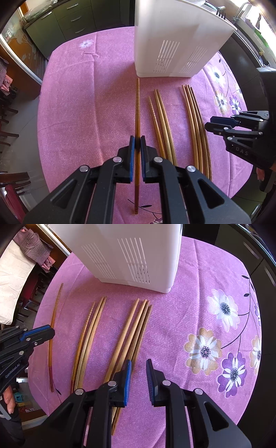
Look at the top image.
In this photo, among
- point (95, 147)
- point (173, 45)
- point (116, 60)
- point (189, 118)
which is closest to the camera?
point (173, 45)

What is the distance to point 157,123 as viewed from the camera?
17.6cm

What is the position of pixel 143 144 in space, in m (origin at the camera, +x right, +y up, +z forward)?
(0.007, -0.032, 0.105)

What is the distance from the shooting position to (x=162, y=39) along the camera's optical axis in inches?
4.18

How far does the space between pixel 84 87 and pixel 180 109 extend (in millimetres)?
190

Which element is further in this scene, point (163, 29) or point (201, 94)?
point (201, 94)

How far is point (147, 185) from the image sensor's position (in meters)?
0.15

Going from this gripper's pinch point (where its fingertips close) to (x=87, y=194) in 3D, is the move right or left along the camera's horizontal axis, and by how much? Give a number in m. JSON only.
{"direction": "left", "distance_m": 0.035}

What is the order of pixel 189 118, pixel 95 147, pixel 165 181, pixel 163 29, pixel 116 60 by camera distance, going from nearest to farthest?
pixel 165 181 < pixel 163 29 < pixel 95 147 < pixel 189 118 < pixel 116 60

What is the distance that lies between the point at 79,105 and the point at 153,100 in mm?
140

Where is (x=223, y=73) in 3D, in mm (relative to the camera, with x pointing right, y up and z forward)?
(273, 127, 232)

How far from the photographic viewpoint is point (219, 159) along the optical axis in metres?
0.17

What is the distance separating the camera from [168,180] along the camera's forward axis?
2.28 inches

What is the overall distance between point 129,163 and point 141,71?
15.3cm

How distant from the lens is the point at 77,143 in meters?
0.16

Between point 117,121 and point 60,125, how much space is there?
11.7cm

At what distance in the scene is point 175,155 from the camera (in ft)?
0.53

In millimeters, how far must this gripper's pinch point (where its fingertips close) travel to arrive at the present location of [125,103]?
78

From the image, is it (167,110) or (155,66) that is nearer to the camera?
(155,66)

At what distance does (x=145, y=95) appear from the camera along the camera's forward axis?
19.1cm

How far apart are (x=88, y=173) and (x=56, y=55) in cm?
33.5

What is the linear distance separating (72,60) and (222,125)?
1.149 ft

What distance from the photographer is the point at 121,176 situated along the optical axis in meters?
0.07

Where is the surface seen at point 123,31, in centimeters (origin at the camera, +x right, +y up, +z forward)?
(-3.8, 24.2, 24.4)

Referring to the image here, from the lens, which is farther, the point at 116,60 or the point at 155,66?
the point at 116,60

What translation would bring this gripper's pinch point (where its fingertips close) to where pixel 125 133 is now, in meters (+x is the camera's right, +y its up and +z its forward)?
(-0.018, 0.002, 0.041)

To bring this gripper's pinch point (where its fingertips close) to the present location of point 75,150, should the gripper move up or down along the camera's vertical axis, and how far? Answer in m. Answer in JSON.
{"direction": "down", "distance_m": 0.031}
